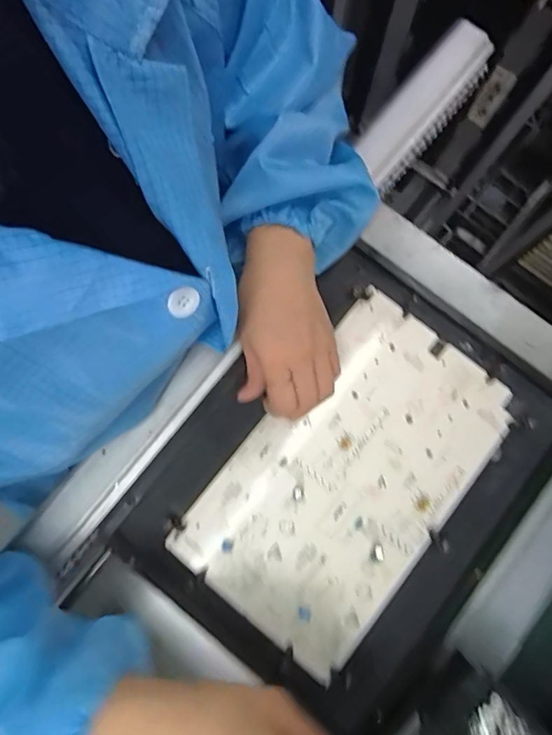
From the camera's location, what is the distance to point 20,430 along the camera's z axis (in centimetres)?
23.7

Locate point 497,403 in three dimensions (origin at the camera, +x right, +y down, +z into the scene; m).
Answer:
(0.197, 0.032, 0.394)

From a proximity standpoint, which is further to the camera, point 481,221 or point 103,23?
point 481,221

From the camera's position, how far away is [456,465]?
1.264 feet

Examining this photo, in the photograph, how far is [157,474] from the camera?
38.6cm

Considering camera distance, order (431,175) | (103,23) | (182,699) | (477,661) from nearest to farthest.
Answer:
(103,23) → (182,699) → (477,661) → (431,175)

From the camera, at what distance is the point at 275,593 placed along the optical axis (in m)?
0.368

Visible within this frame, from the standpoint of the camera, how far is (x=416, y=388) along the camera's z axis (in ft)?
1.303

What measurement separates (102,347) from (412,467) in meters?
0.275

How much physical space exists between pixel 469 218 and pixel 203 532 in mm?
956

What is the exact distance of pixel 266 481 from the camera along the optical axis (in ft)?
1.259

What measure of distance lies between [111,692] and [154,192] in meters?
0.277

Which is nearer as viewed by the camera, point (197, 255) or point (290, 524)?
point (197, 255)

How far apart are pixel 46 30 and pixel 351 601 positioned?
41.0cm

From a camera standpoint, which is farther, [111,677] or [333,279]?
[333,279]

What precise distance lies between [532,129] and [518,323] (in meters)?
0.813

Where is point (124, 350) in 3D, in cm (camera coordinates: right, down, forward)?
(-8.8, -1.0, 25.8)

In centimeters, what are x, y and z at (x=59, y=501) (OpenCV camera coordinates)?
(-18.1, 11.2, 37.1)

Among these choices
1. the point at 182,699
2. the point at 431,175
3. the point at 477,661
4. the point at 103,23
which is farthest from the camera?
the point at 431,175

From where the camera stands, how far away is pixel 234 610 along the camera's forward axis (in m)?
0.362

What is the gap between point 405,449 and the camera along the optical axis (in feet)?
1.273

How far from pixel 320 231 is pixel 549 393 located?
245 mm

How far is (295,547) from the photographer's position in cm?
37.4
